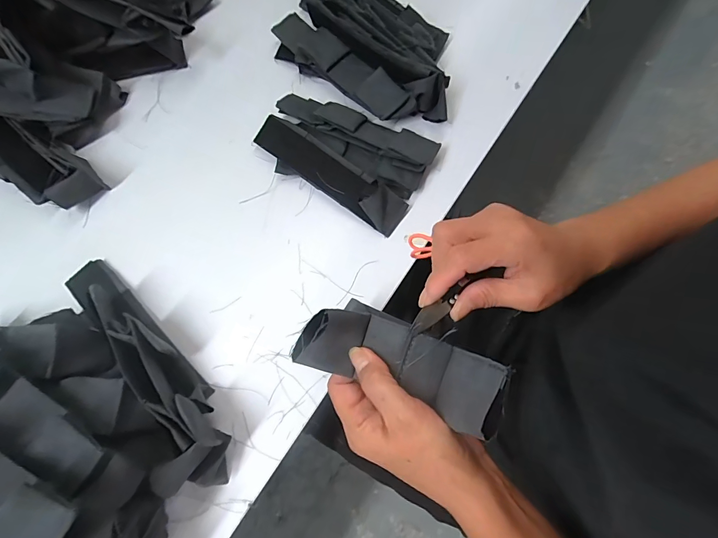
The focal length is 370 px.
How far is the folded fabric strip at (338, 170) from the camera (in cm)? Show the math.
Opposite edges: (262, 125), (400, 222)
True size: about 19.2 cm
Size in pixels = sqrt((400 - 262)^2 + (222 - 125)^2) = 169 px
Depth = focal length * true size / size in pixels = 370 * 19.2 / 169 = 42.0 cm
